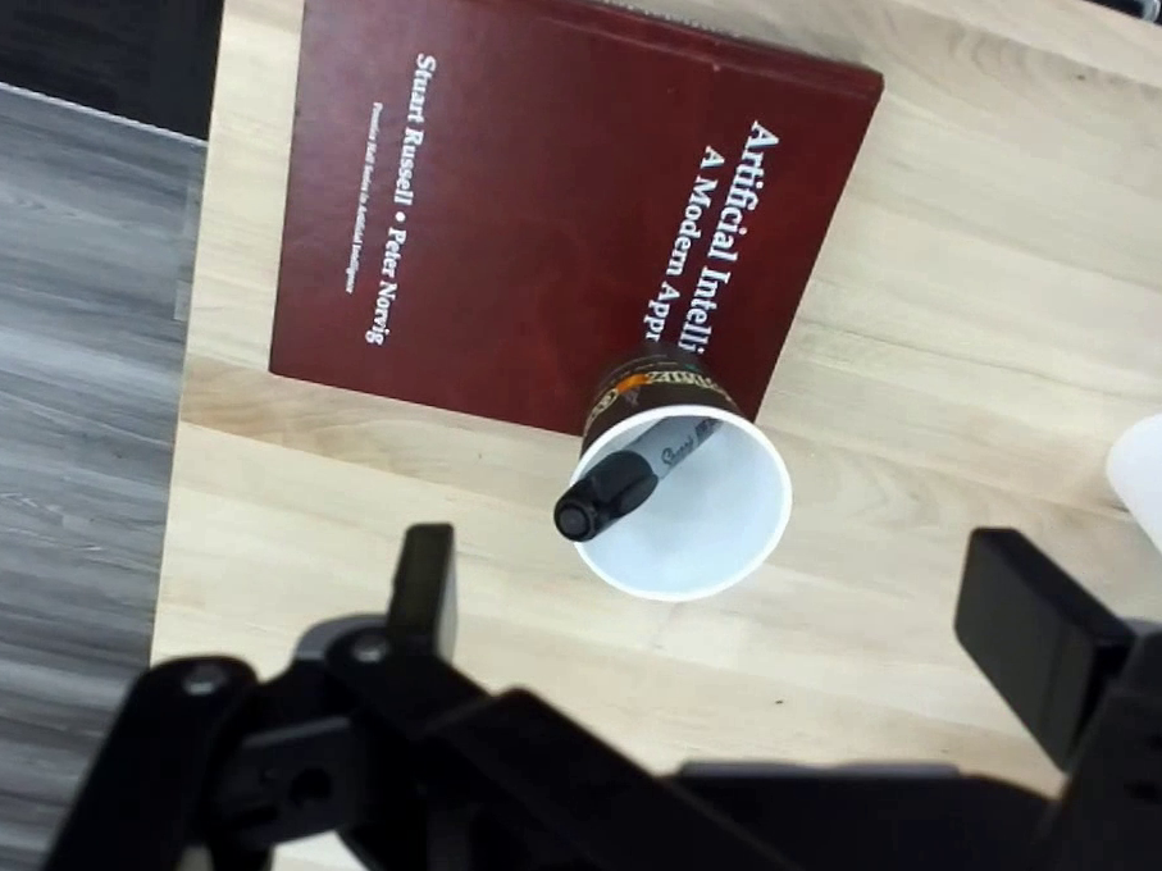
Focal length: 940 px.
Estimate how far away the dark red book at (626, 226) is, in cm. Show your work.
Physical span ≈ 23.9 cm
Edge pixels: (291, 158), (812, 264)
Span in the image = √((812 - 291)² + (264 - 158)²) = 532 px
Distance = focal length × physical span / span in the image = 940 × 23.9 / 532 = 42.2 cm
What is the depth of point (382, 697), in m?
0.106
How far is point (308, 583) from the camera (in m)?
0.568
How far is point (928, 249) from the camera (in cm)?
46.7
